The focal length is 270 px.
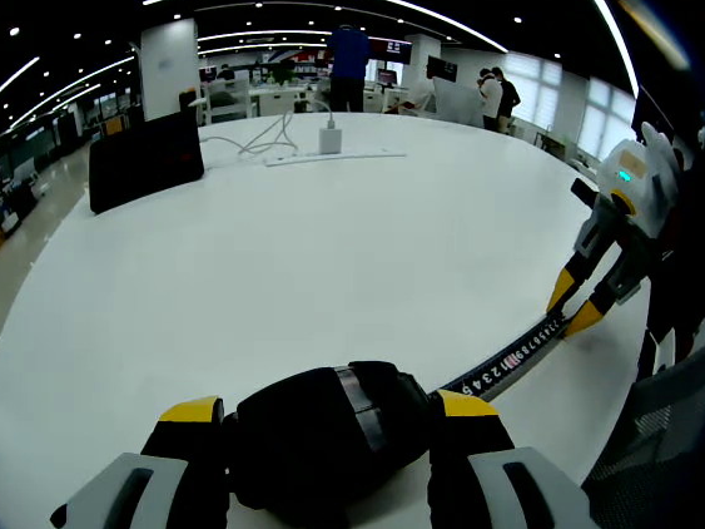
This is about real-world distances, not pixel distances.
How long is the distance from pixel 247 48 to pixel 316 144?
20.426 ft

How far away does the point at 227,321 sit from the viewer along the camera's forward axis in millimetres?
184

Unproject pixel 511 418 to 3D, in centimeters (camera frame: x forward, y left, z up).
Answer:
(13.9, -11.2, -10.5)

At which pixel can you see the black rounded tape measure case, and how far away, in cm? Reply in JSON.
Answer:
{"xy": [309, 446], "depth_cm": 6.3}

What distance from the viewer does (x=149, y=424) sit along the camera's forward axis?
0.11 metres

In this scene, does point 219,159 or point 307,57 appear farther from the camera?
point 307,57

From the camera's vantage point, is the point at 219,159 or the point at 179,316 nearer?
the point at 179,316

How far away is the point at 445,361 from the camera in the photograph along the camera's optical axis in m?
0.17

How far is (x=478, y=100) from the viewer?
1.47m

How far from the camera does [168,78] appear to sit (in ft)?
9.94

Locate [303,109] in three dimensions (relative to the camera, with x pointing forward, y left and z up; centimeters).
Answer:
(284.7, 57.9, 190.1)

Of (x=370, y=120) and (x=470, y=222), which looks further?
(x=370, y=120)

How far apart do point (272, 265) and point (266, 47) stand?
6673 millimetres

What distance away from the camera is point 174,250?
0.24m

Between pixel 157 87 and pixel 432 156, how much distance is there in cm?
524.7

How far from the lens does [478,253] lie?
0.919ft

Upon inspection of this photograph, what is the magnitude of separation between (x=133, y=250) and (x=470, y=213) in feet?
1.46

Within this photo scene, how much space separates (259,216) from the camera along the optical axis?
30.0 cm
